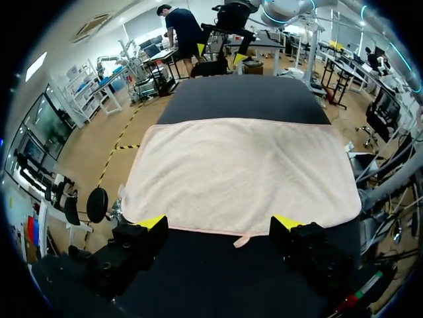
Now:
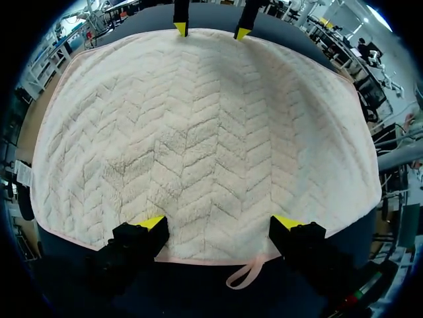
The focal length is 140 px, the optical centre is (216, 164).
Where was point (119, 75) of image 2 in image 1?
[190, 154]
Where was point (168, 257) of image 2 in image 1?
[212, 228]
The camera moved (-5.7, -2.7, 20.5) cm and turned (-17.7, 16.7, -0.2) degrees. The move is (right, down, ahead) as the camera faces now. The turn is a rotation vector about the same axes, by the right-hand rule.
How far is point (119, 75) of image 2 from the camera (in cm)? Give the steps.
Same point in image 1: (190, 154)
Lens distortion: too large to triangulate
Estimated depth ≈ 11.3 cm
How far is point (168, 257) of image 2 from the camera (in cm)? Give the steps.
Same point in image 1: (212, 228)
Lens distortion: too large to triangulate
Estimated depth ≈ 8.9 cm
